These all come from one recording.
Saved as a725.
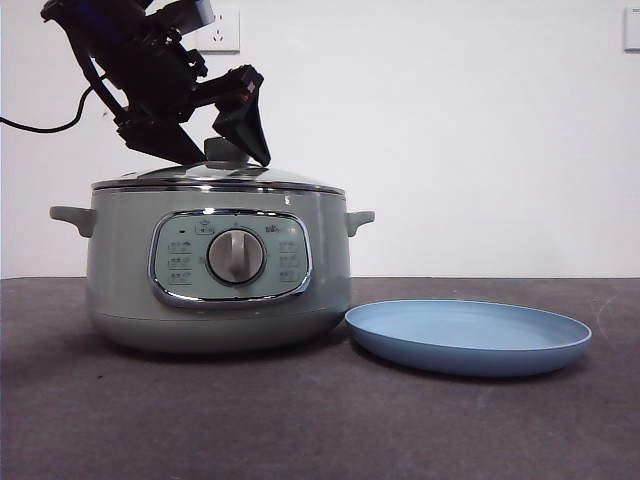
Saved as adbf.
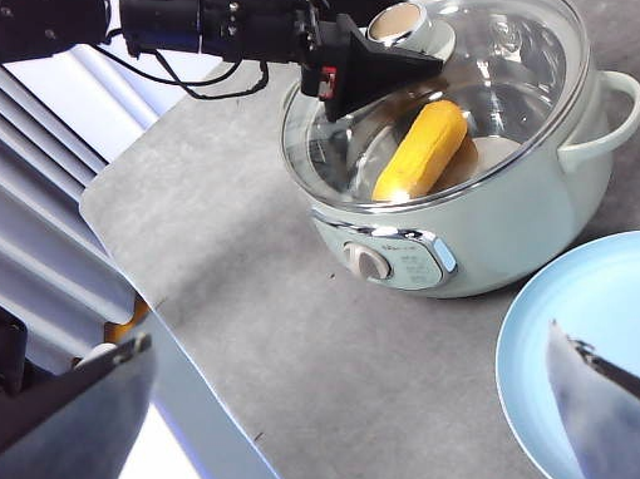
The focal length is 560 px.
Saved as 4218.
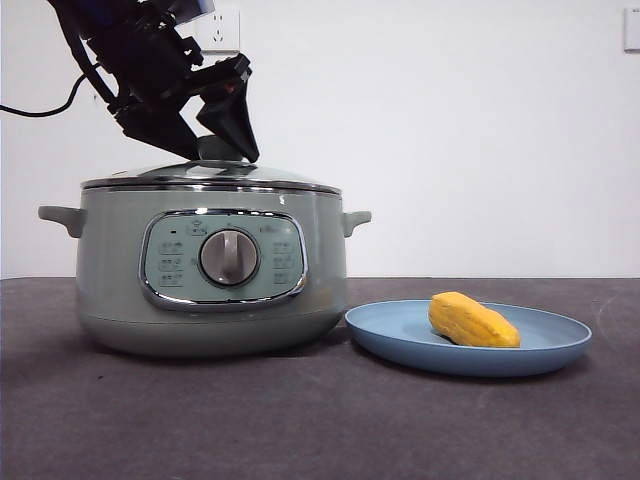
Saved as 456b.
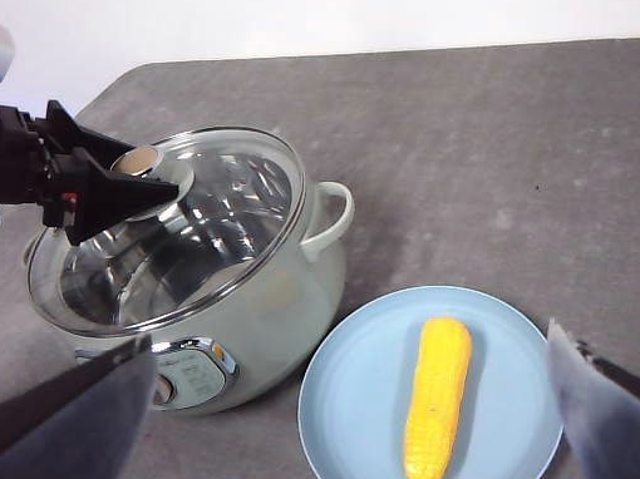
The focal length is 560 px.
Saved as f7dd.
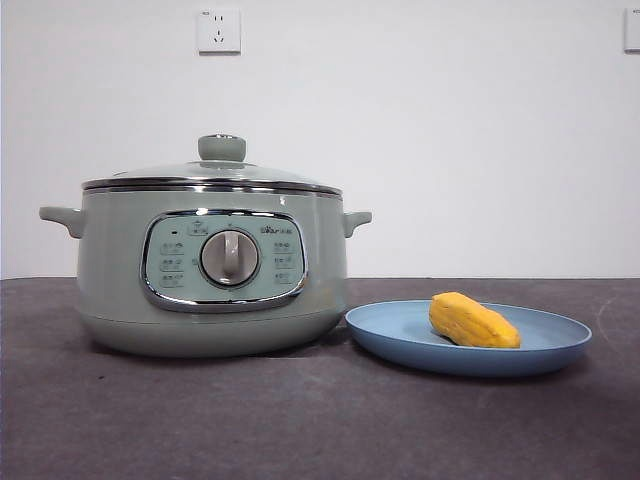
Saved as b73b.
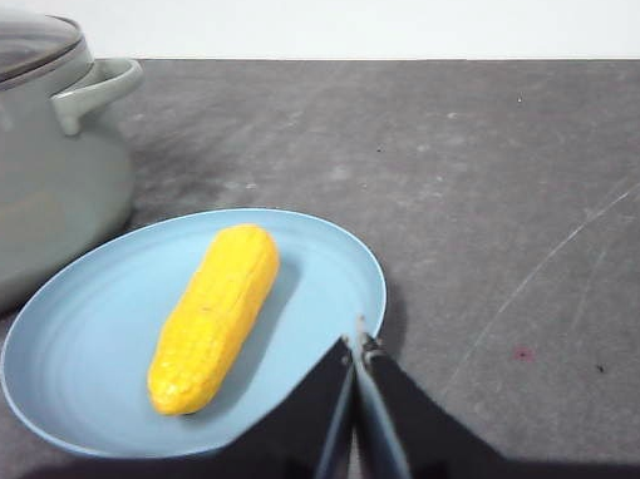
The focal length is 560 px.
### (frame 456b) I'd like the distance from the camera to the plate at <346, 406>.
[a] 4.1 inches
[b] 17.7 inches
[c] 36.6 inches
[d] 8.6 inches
b

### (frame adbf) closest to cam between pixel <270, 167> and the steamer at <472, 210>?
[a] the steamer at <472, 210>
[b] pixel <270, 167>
a

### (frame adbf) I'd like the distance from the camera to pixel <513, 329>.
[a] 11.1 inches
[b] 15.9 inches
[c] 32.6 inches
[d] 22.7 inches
b

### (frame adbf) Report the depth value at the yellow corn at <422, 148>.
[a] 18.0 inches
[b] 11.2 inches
a

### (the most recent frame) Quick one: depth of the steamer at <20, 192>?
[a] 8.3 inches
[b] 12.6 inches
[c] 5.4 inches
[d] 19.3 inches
b

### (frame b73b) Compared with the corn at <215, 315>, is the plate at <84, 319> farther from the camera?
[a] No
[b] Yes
b

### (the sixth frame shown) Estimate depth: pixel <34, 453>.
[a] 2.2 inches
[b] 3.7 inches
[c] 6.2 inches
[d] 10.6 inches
d

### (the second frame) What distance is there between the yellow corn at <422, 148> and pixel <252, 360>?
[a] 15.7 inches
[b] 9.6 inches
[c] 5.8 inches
b

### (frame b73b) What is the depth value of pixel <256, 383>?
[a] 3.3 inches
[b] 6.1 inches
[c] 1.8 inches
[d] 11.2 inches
d

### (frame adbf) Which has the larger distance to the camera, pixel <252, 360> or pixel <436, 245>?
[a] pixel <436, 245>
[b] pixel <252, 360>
b

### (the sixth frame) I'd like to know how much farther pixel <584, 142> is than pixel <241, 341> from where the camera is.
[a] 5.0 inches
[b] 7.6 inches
b

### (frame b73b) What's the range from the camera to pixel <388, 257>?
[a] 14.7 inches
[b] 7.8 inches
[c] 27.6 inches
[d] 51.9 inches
a

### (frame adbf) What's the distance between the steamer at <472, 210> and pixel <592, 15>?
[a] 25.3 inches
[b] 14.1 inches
b

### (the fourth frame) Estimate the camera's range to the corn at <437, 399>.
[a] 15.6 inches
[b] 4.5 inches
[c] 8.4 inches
a

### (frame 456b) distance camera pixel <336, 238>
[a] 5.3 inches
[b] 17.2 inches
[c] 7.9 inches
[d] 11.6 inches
b

